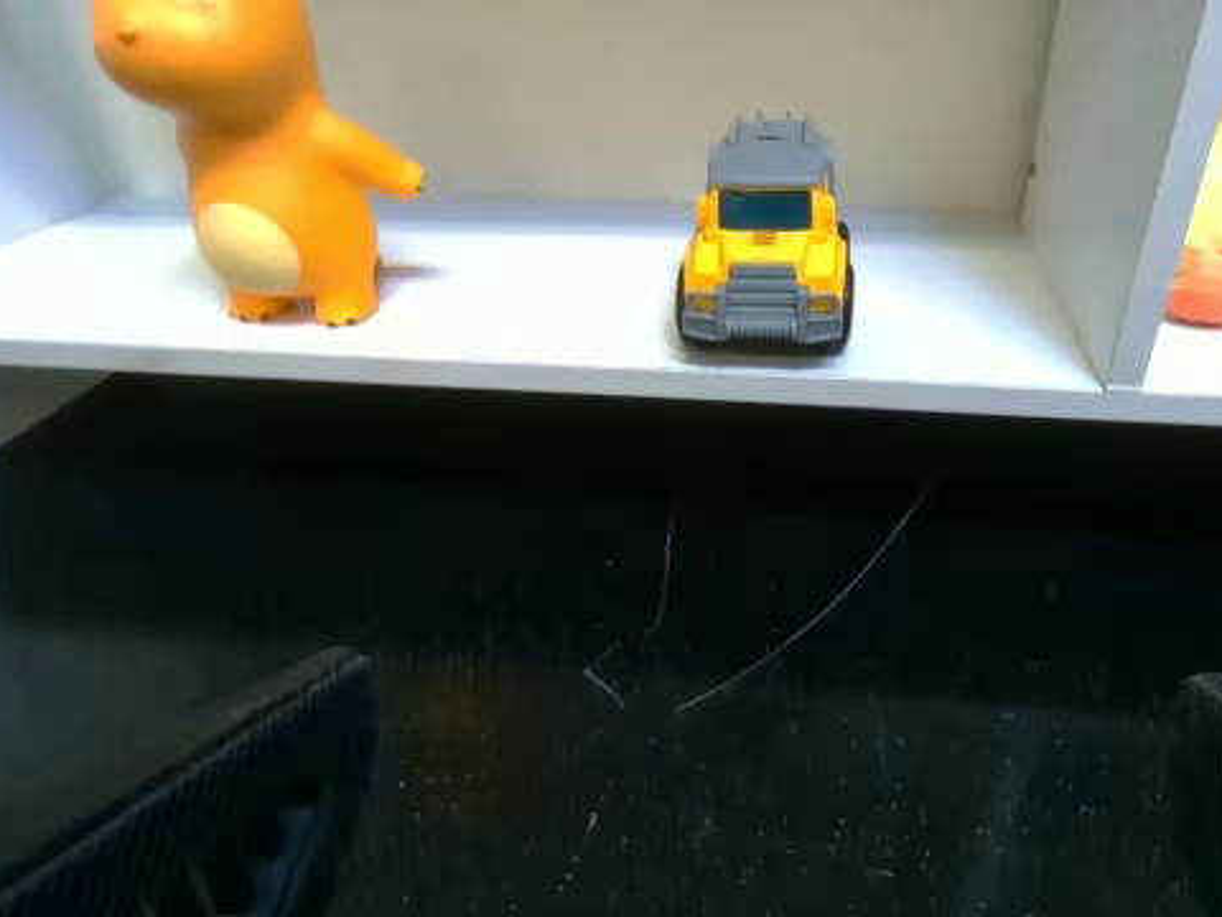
width of the toy truck (cm) = 5.3
